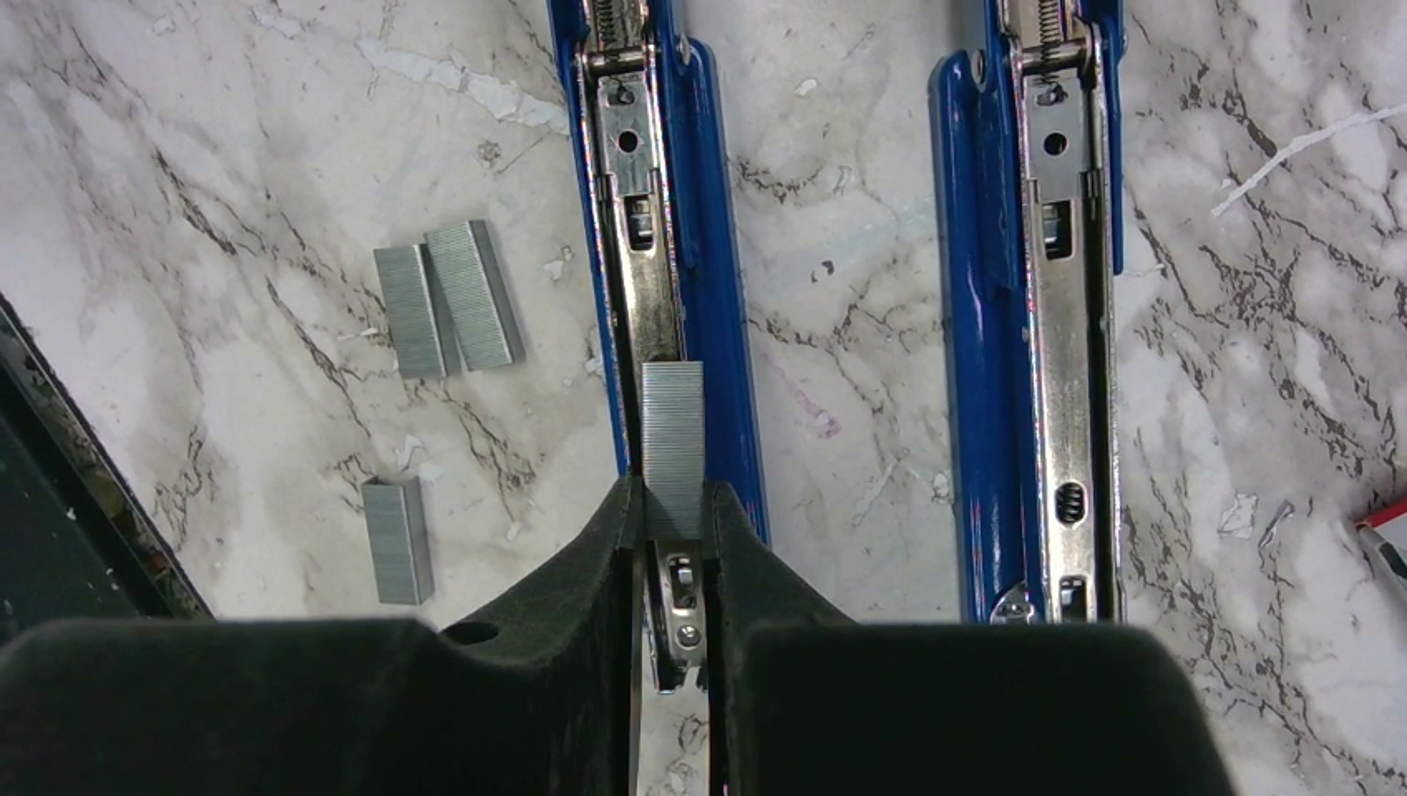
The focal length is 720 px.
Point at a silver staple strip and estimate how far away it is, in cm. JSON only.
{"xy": [394, 506], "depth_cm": 19.2}
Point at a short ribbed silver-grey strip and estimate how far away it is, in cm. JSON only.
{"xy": [462, 249], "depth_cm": 17.0}
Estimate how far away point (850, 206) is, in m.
0.163
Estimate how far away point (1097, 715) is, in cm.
3.1
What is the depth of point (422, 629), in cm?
3.5
